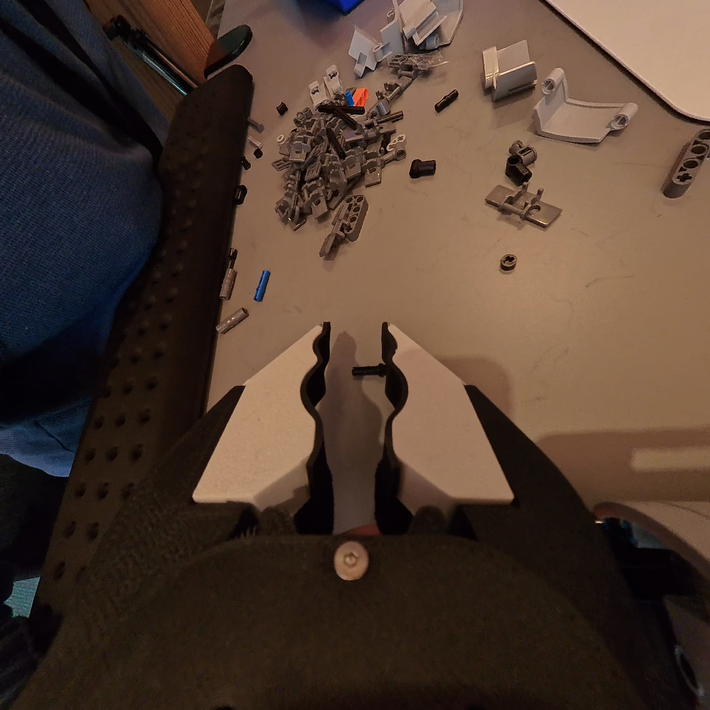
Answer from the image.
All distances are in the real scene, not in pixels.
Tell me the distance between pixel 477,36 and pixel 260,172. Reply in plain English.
Measured in 3D, the distance from pixel 477,36 to pixel 260,172 is 194 millimeters.

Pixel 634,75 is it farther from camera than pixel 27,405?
No

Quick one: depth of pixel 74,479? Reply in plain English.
From the lens, pixel 74,479 is about 194 millimeters away.

